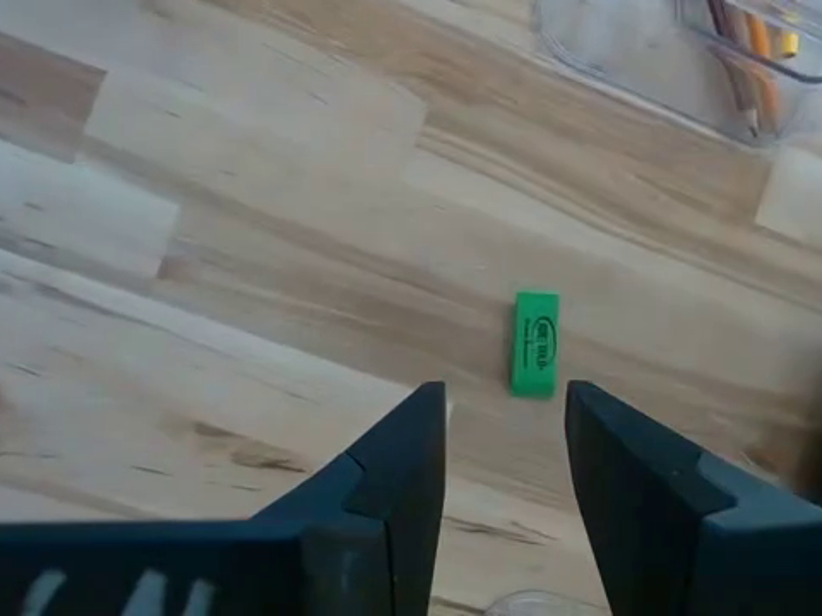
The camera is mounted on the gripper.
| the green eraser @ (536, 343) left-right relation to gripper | right |
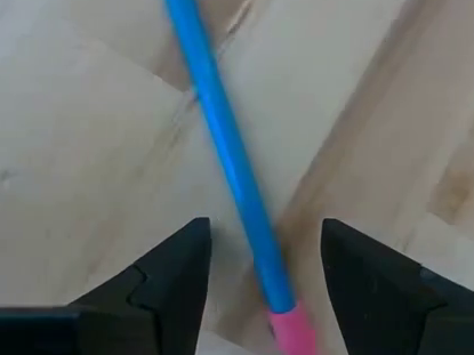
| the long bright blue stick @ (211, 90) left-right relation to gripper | left |
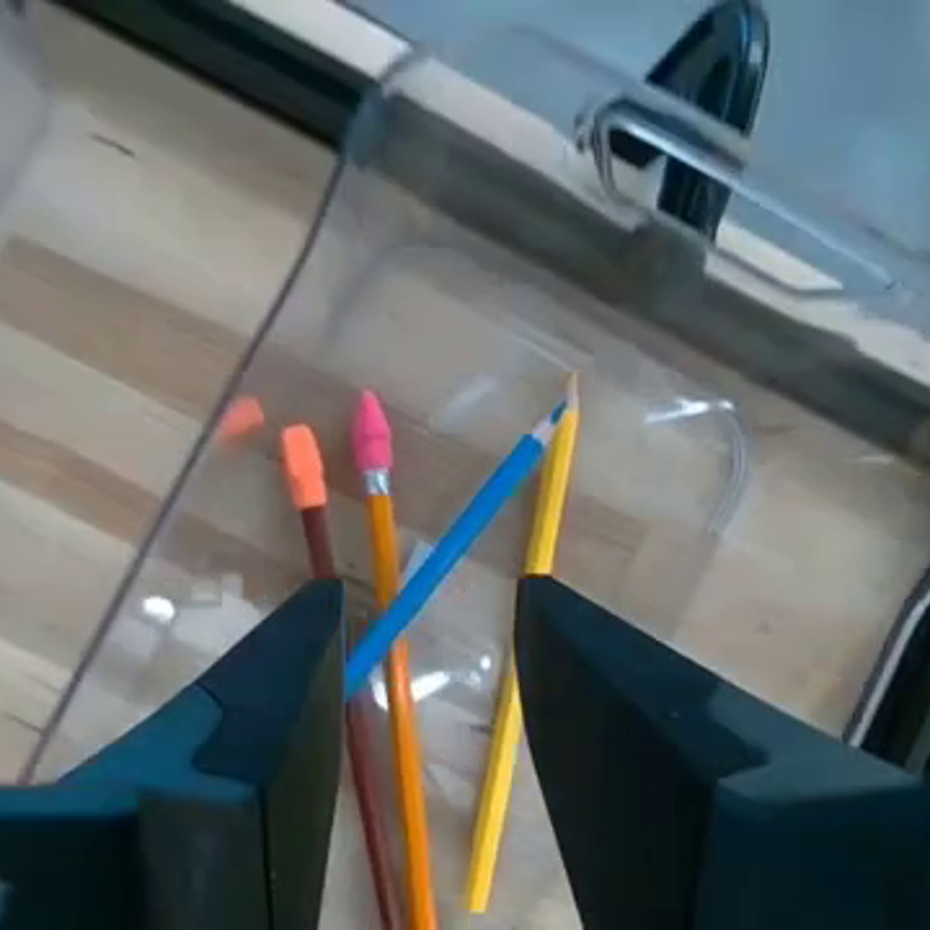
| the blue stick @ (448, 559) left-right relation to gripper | right |
